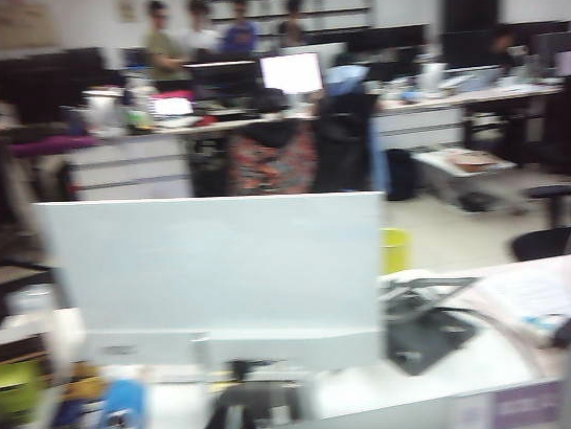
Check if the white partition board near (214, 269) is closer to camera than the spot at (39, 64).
Yes.
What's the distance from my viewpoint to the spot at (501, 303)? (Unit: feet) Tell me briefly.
Around 3.9 feet.
